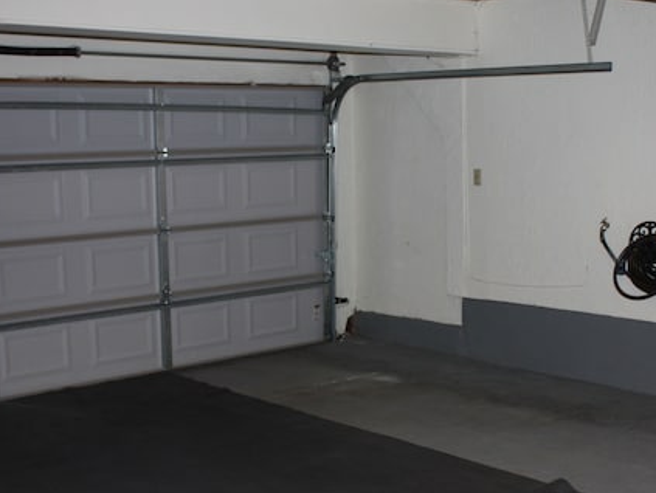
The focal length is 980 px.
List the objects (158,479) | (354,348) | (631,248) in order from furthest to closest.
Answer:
(354,348), (631,248), (158,479)

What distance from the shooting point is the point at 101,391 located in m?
6.81

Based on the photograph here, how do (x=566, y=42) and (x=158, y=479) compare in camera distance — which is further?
(x=566, y=42)

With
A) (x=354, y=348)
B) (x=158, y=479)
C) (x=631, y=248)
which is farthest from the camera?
(x=354, y=348)

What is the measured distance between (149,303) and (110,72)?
1.70 m

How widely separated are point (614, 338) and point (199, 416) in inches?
112

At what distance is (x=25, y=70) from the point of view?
6554 millimetres

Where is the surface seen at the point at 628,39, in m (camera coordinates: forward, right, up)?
(6.49, 1.98, 1.36)

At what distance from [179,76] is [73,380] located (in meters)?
2.34

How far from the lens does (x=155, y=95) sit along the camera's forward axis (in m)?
7.24

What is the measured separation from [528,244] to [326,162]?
198cm

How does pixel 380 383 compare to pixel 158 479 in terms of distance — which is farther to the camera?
pixel 380 383

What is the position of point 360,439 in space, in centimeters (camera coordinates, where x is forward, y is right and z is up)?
(562, 19, -111)

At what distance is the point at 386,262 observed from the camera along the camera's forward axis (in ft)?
27.4

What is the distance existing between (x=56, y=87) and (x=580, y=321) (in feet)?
13.0

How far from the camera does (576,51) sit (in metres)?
6.81

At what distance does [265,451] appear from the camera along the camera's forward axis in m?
5.42

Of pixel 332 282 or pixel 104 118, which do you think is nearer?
pixel 104 118

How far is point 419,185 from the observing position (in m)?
8.01

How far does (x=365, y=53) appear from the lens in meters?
7.84

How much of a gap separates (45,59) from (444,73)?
2875 mm

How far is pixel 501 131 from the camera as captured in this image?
7.34 m

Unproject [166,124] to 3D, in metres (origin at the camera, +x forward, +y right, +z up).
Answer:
(7.31, -1.20, 0.90)
